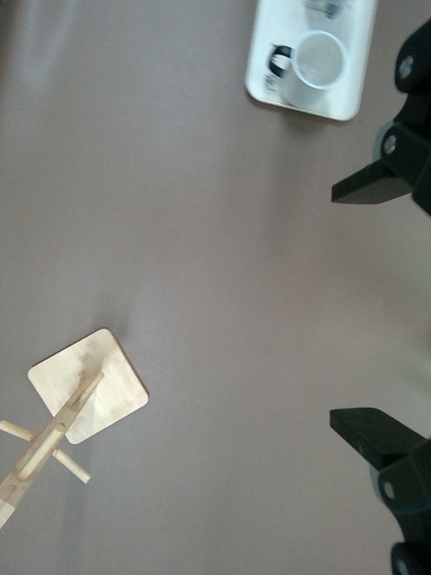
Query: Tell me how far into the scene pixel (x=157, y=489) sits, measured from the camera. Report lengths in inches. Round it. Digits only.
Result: 26
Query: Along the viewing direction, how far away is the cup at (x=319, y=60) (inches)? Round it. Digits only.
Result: 25
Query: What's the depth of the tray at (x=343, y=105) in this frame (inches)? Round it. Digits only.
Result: 26
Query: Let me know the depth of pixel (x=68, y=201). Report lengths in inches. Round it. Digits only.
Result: 24
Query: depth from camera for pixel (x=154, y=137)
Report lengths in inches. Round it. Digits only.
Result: 25
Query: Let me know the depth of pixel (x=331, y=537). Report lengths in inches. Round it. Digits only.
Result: 28
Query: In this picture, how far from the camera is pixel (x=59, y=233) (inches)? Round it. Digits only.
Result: 24
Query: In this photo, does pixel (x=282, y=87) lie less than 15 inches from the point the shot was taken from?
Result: no
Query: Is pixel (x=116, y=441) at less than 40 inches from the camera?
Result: yes
